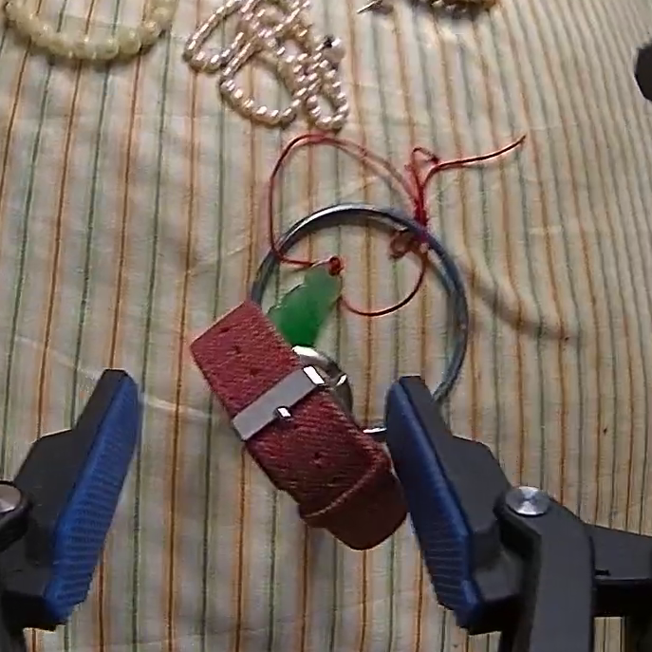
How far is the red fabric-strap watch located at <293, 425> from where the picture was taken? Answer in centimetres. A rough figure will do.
Approximately 11 cm.

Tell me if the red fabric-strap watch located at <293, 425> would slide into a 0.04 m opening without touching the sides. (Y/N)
Y

